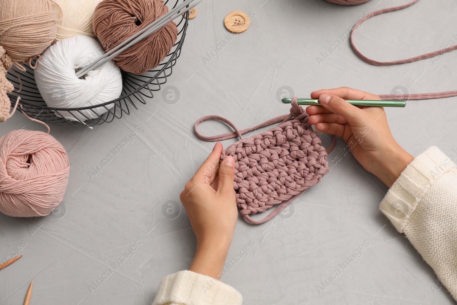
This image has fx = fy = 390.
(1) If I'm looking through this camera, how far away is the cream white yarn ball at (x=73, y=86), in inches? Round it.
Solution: roughly 18 inches
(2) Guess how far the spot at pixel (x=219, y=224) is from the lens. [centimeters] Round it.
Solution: roughly 49 centimeters
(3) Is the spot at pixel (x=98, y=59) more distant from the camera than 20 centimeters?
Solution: yep
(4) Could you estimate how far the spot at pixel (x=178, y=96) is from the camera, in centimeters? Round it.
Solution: roughly 58 centimeters
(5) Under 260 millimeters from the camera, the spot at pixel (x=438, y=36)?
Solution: nope
